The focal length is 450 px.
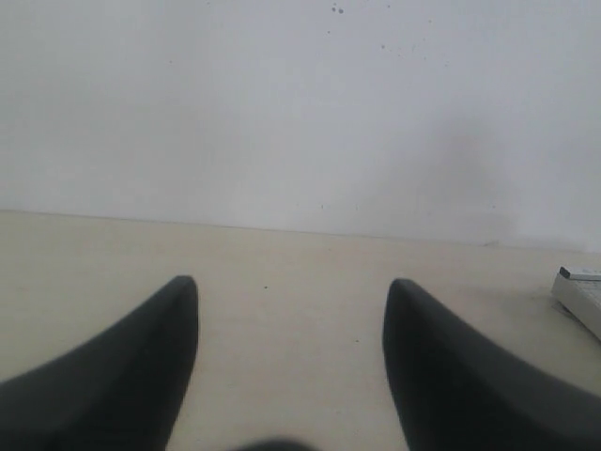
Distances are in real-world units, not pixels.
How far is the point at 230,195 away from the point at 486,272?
38.3 cm

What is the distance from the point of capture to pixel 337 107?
627 millimetres

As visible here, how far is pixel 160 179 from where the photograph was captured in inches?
26.06

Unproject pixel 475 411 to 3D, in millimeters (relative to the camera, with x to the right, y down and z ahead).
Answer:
(28, 31, 70)

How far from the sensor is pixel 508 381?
2.78 inches

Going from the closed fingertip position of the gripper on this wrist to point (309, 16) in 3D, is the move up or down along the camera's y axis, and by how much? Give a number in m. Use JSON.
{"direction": "up", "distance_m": 0.269}

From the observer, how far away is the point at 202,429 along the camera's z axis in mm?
361

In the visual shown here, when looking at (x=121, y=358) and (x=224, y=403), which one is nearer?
(x=121, y=358)

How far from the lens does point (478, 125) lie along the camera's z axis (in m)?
0.645

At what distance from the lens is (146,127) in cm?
63.0

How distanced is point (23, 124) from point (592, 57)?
77.5cm

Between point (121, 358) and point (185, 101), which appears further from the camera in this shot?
point (185, 101)

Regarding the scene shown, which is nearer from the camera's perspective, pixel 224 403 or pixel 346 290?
pixel 224 403

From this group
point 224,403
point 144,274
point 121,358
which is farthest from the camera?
point 144,274

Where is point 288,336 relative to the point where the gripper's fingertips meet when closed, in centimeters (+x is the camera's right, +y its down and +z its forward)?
(-0.5, 10.9, 35.2)

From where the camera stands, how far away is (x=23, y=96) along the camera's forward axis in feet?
1.997

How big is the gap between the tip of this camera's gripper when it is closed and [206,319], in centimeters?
39.2

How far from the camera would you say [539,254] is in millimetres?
710

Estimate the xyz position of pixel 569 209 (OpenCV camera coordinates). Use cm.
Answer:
(42.4, 0.6, 70.4)

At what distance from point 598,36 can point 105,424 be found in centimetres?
73.4

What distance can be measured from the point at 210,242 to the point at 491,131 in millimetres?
432

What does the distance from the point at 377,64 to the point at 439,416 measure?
22.65 inches

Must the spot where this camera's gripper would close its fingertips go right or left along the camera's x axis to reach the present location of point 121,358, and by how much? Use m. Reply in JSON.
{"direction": "left", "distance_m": 0.028}

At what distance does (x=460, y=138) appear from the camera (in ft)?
2.137

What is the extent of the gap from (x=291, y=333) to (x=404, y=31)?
15.94 inches

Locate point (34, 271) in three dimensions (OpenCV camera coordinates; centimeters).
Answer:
(-30.9, 7.8, 54.4)

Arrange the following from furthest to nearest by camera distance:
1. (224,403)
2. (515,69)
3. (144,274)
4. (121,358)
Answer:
(515,69) > (144,274) > (224,403) > (121,358)
